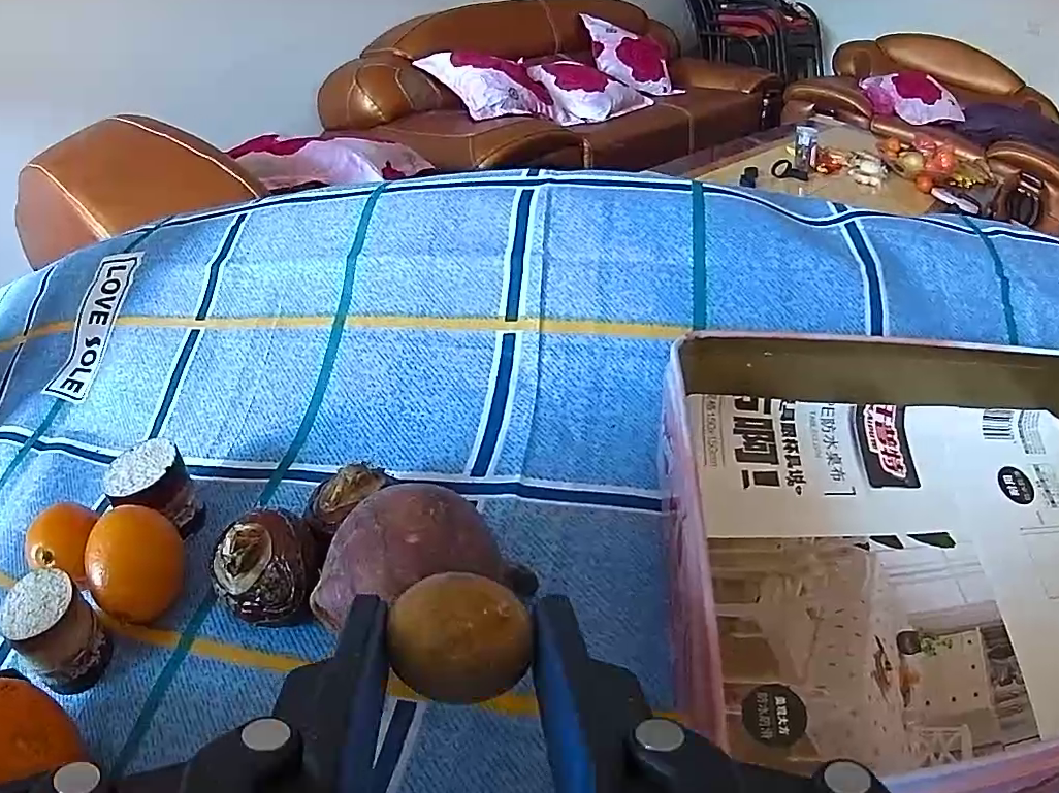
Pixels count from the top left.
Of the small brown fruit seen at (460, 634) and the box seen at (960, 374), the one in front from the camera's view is the small brown fruit.
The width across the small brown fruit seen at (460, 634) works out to 2.6 centimetres.
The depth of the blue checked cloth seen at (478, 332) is 26.5 centimetres.
